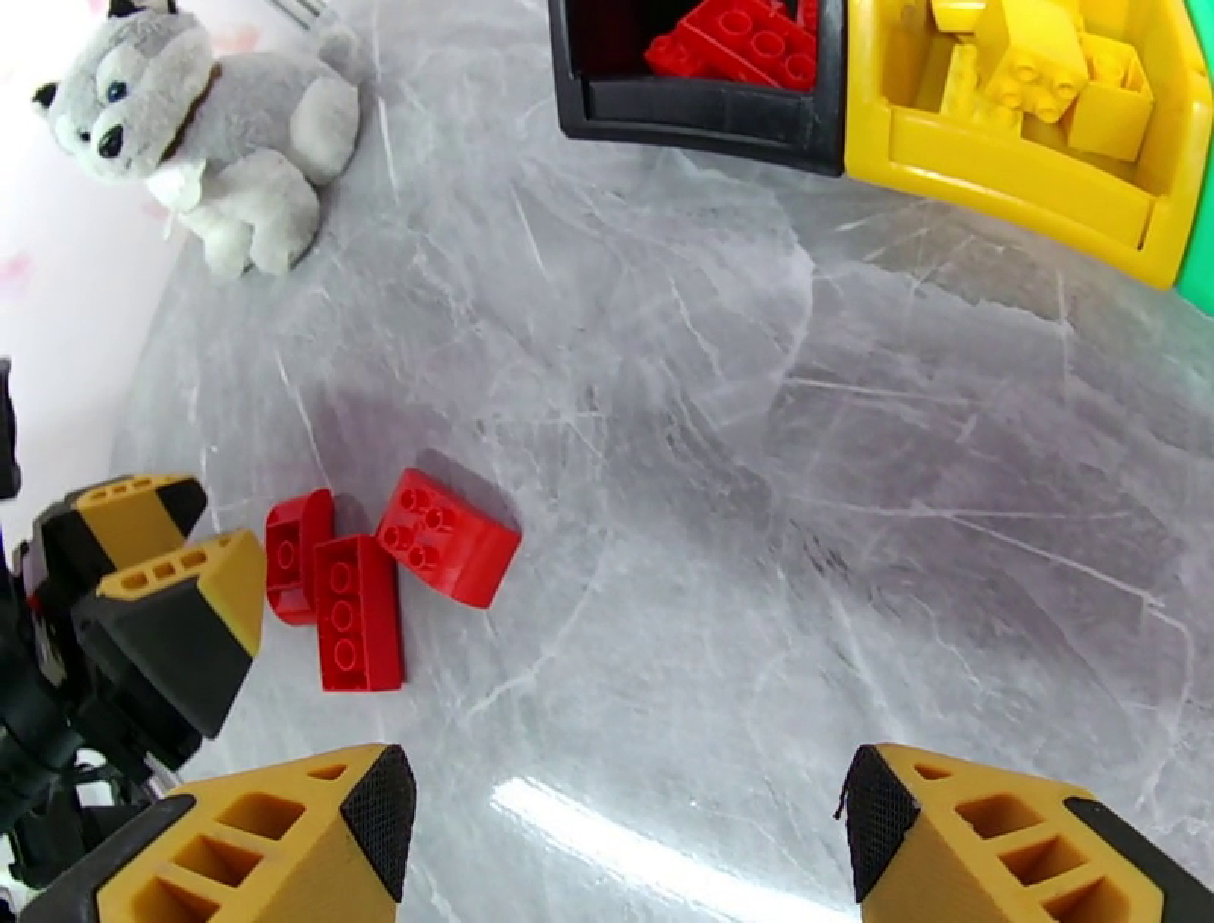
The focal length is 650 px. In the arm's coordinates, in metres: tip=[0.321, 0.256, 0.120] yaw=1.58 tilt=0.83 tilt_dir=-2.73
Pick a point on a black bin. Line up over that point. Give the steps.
Black bin: at (698, 110)
Going straight down, the gripper lands at: (771, 707)
Error right in the image ≈ -0.001 m
Error up in the image ≈ 0.200 m
Image right, in the arm's axes = (cos(yaw), sin(yaw)) = (cos(1.58), sin(1.58)) = (-0.009, 1.000)
Image up, in the arm's axes = (-sin(yaw), cos(yaw)) = (-1.000, -0.009)
Move = error right × image right + error up × image up = -0.001 × (-0.009, 1.000) + 0.200 × (-1.000, -0.009) = (-0.200, -0.003) m
Goal = tip + move = (0.321, 0.256) + (-0.200, -0.003) = (0.121, 0.253) m
Distance to move = √((-0.200)² + (-0.003)²) = 0.200 m
Lined up to begin with (within 0.02 m)? 0.200 ≥ 0.02, so no
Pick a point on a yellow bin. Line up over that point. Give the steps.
Yellow bin: at (1003, 192)
Going straight down, the gripper lands at: (771, 707)
Error right in the image ≈ 0.094 m
Error up in the image ≈ 0.144 m
Image right, in the arm's axes = (cos(yaw), sin(yaw)) = (cos(1.58), sin(1.58)) = (-0.009, 1.000)
Image up, in the arm's axes = (-sin(yaw), cos(yaw)) = (-1.000, -0.009)
Move = error right × image right + error up × image up = 0.094 × (-0.009, 1.000) + 0.144 × (-1.000, -0.009) = (-0.145, 0.093) m
Goal = tip + move = (0.321, 0.256) + (-0.145, 0.093) = (0.176, 0.349) m
Distance to move = √((-0.145)² + 0.093²) = 0.172 m
Lined up to begin with (within 0.02 m)? 0.172 ≥ 0.02, so no
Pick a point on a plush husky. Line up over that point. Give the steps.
Plush husky: at (213, 137)
Going straight down, the gripper lands at: (771, 707)
Error right in the image ≈ -0.257 m
Error up in the image ≈ 0.275 m
Image right, in the arm's axes = (cos(yaw), sin(yaw)) = (cos(1.58), sin(1.58)) = (-0.009, 1.000)
Image up, in the arm's axes = (-sin(yaw), cos(yaw)) = (-1.000, -0.009)
Move = error right × image right + error up × image up = -0.257 × (-0.009, 1.000) + 0.275 × (-1.000, -0.009) = (-0.273, -0.259) m
Goal = tip + move = (0.321, 0.256) + (-0.273, -0.259) = (0.048, -0.003) m
Distance to move = √((-0.273)² + (-0.259)²) = 0.376 m
Lined up to begin with (within 0.02 m)? 0.376 ≥ 0.02, so no
